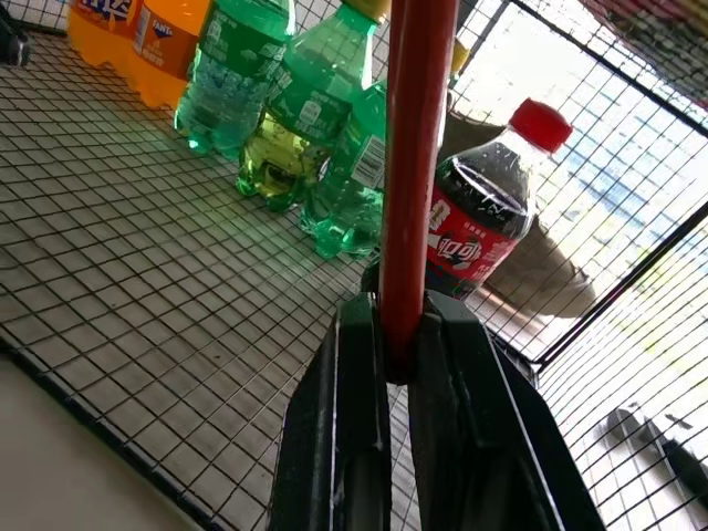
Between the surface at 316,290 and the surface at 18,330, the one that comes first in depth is the surface at 18,330.
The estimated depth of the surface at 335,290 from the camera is 293 mm.
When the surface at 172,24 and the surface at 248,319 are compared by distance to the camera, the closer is the surface at 248,319.
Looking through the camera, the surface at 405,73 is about 68 mm away.
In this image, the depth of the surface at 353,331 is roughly 77 mm.
